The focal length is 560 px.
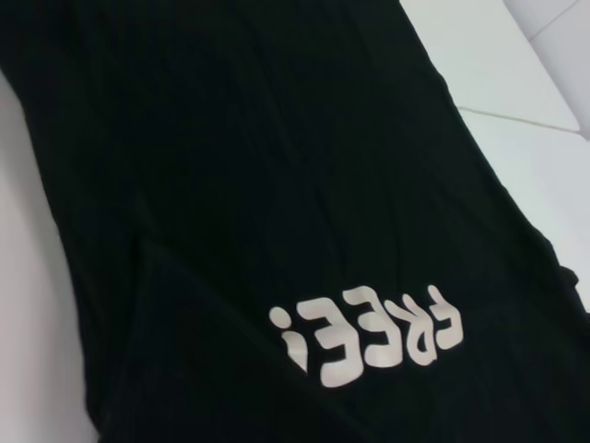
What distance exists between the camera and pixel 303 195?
1.265ft

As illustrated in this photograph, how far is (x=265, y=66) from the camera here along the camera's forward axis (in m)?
0.437

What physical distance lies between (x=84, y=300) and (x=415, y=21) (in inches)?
21.82

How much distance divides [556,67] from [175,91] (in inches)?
29.28

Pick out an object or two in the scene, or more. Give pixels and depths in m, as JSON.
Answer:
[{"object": "shirt", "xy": [277, 185], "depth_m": 0.375}]

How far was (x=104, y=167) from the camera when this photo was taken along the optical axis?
0.299 meters

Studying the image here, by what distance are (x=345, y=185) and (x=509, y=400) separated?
194 mm

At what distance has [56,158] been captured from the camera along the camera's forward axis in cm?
28.5

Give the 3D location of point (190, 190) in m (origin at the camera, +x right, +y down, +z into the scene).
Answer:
(-0.057, -0.020, 0.327)

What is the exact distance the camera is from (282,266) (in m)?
0.340

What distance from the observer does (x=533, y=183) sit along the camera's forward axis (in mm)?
637

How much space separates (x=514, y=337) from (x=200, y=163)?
28.6 cm

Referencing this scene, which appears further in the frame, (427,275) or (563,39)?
(563,39)

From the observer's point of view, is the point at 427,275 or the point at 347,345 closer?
the point at 347,345

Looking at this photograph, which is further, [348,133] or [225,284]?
[348,133]

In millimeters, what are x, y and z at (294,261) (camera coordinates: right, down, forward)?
(3, 23, 348)

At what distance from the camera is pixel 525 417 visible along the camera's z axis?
16.06 inches

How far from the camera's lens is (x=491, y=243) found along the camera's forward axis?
0.505m
